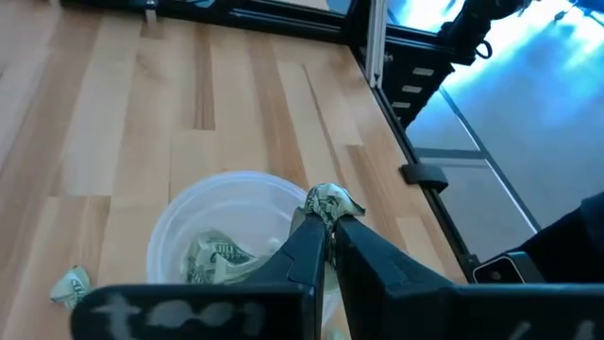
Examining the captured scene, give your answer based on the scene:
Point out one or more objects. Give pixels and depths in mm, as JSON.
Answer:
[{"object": "cup", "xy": [222, 235], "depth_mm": 209}]

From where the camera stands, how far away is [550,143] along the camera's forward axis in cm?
215.3

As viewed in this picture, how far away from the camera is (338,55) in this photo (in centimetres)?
50.0

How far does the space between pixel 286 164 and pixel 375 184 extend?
0.339ft

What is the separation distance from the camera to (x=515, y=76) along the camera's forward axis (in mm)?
2685

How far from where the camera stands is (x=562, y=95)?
2.696 meters

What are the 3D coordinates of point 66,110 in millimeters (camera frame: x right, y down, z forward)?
(-228, -61, 291)

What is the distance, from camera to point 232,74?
0.394 metres

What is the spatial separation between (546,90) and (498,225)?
188.2cm

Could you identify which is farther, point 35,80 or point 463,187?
point 463,187

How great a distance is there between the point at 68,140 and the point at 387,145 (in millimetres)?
341

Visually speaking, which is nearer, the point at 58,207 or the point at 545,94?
the point at 58,207

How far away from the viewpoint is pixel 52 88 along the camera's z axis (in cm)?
30.2

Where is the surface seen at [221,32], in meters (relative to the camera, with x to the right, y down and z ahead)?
(-0.121, -0.206, 0.445)

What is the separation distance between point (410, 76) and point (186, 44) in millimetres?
415

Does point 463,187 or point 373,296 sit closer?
point 373,296

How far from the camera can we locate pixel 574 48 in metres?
3.346

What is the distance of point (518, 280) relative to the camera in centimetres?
25.7
